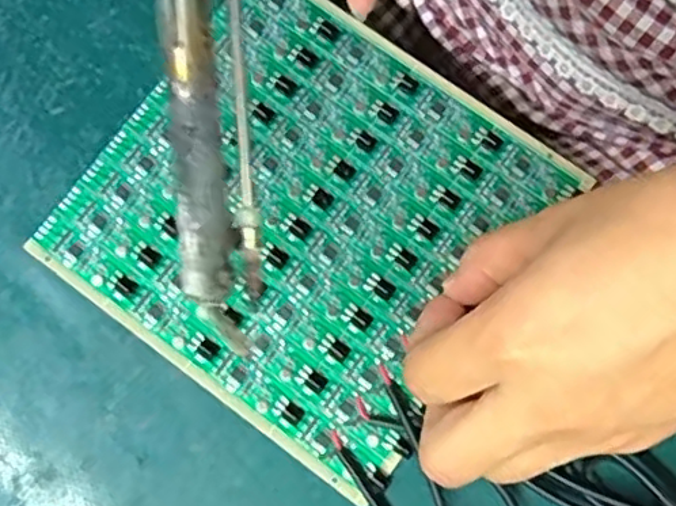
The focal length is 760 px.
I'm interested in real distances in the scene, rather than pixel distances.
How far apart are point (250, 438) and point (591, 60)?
0.725ft

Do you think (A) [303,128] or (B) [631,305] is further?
(A) [303,128]

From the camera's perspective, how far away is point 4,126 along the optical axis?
294 millimetres

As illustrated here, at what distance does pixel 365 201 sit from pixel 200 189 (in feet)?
0.302

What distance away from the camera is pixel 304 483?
0.856 feet

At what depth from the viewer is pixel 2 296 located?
28.1 centimetres

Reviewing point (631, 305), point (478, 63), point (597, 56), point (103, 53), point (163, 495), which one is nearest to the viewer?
point (631, 305)

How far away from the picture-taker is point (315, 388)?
0.266 metres

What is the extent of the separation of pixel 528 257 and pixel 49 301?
0.563 feet

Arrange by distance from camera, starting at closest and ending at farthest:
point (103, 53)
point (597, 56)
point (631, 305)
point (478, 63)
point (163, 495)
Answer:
point (631, 305), point (163, 495), point (103, 53), point (597, 56), point (478, 63)

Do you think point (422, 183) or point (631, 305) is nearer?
point (631, 305)

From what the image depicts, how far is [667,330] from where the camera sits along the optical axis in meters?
0.188

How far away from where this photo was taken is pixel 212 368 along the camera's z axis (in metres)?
0.270

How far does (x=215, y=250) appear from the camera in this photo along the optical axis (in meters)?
0.201

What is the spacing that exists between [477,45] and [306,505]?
25.8 centimetres

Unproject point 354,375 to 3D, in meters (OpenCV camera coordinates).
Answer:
(0.006, 0.043, 0.266)

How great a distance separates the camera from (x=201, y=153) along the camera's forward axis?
19.6 cm

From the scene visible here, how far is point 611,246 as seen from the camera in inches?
7.53

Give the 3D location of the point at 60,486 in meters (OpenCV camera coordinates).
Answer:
(-0.096, 0.081, 0.266)

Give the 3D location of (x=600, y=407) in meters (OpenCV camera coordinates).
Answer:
(0.070, 0.041, 0.199)

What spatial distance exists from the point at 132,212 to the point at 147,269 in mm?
22

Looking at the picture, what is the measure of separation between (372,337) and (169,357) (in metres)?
0.073
